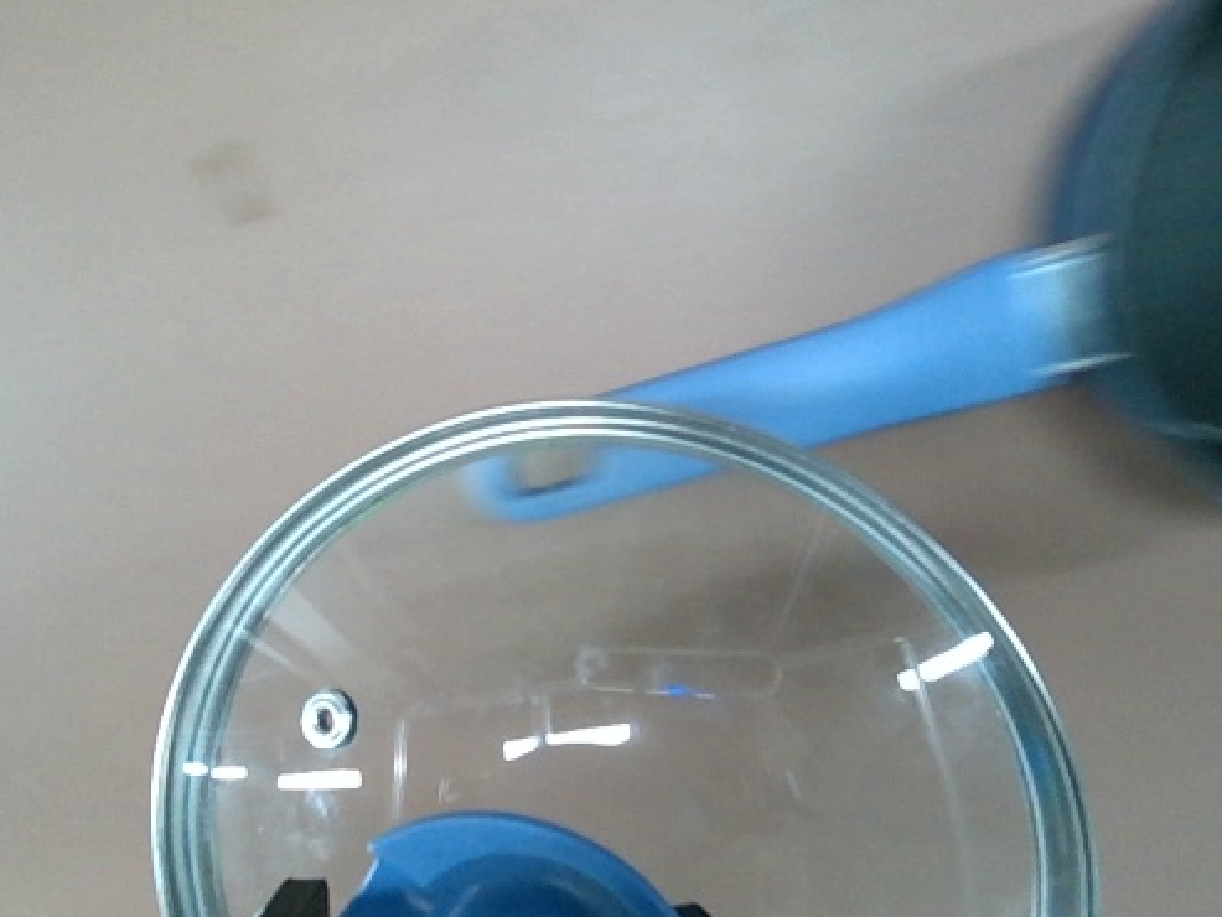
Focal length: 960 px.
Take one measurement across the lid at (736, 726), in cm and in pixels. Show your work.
Actual size ≈ 17.0 cm
Endpoints: (183, 662), (1069, 765)
Size in the image = √((1069 − 183)² + (765 − 662)²) = 892 px
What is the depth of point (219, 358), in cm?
38.3
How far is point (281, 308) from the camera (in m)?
0.37
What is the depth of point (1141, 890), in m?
0.38
